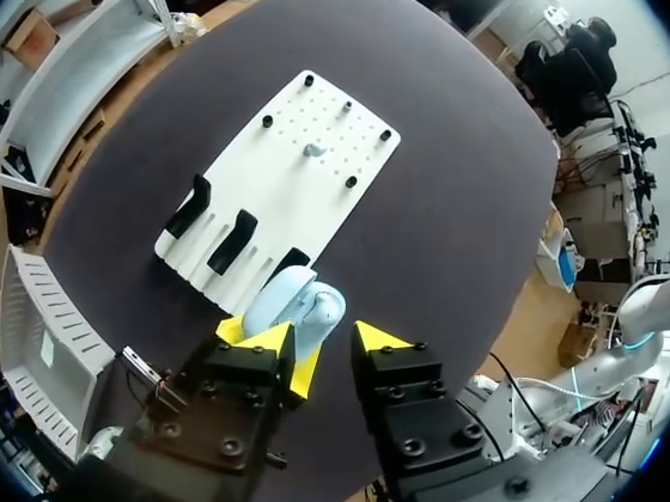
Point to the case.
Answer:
(302, 299)

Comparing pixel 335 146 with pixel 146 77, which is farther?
pixel 146 77

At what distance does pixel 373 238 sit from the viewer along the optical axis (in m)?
0.295

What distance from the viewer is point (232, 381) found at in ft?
0.235

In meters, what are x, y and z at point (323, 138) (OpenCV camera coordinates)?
(-0.013, -0.132, 0.276)

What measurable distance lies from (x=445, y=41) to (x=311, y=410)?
0.669 metres

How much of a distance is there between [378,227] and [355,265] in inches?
2.08

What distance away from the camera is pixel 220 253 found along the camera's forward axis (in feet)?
0.758

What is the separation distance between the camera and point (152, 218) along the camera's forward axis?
23.9 centimetres

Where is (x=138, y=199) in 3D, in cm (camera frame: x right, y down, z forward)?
(-23.8, -5.9, 23.4)

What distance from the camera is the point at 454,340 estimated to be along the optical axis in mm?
324

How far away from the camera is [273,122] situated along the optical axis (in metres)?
0.263

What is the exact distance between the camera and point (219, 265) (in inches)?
9.04

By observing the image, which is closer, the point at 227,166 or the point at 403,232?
the point at 227,166

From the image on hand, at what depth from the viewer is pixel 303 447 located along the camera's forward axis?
27.6 cm

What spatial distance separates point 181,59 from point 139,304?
1.133 ft

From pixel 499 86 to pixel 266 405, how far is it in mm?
609

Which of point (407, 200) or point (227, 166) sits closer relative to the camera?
point (227, 166)
